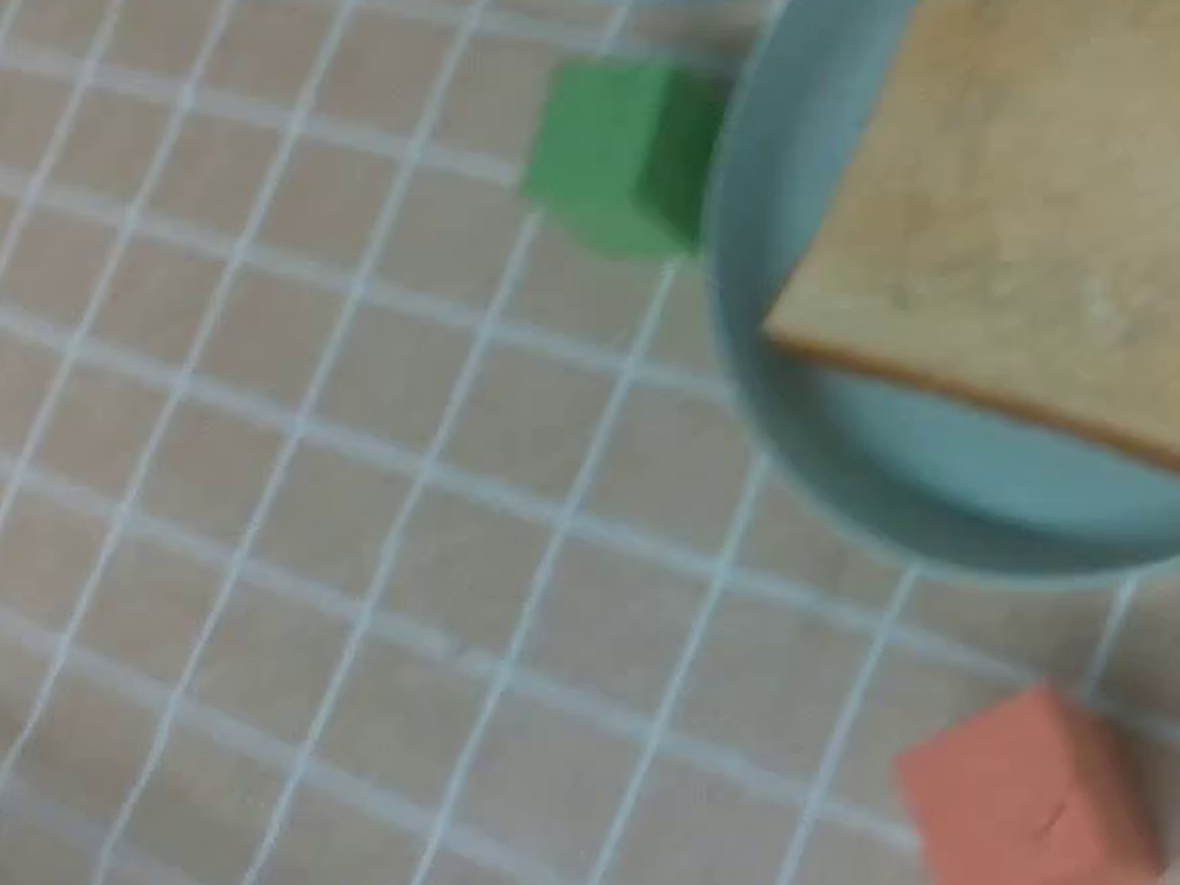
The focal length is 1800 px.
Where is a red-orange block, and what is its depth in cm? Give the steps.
Position in the image: (1029, 810)
Edges: (923, 857), (1135, 769)
Span in pixels = sqrt((1135 - 923)^2 + (857 - 769)^2) = 230 px
Actual span ≈ 4.7 cm
Distance from the camera = focal length * actual span / span in pixels = 1800 * 4.7 / 230 = 36.8 cm
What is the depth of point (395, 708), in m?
0.452
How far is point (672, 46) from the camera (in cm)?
46.6
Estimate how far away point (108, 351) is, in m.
0.532
